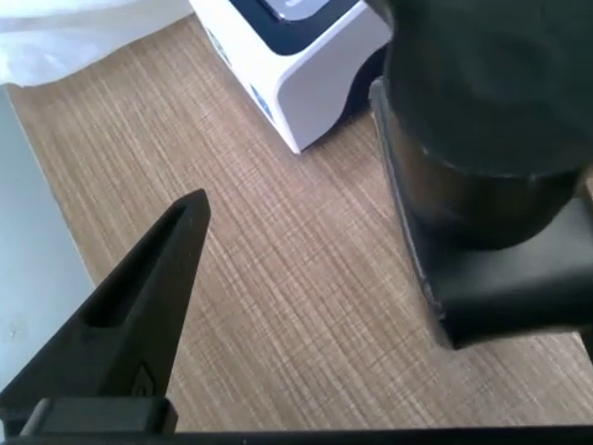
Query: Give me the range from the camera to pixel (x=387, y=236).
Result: 0.182 metres
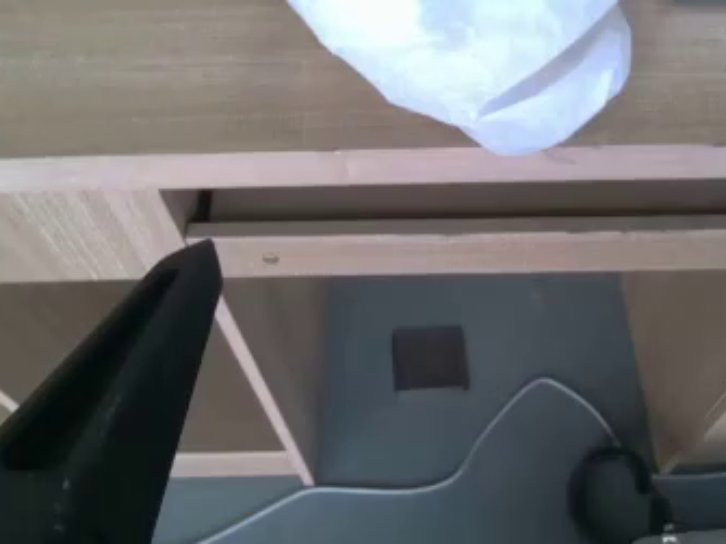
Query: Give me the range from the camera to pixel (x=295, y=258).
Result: 0.537 metres
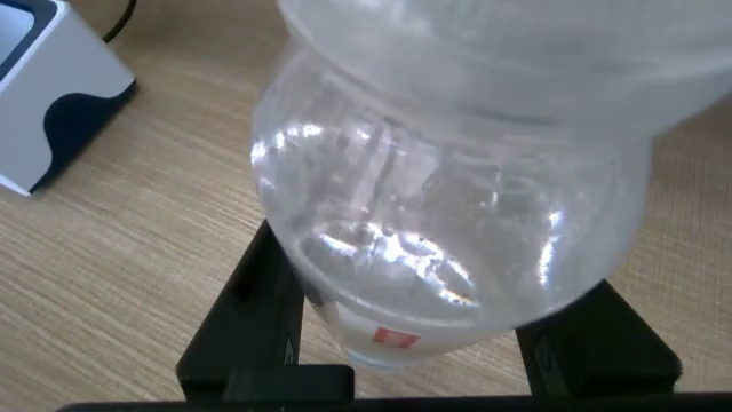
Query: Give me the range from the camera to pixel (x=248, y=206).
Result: 0.231 metres
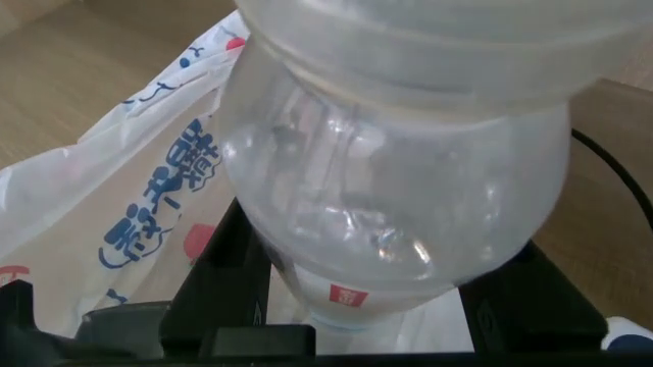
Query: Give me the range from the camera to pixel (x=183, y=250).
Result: 0.222 metres
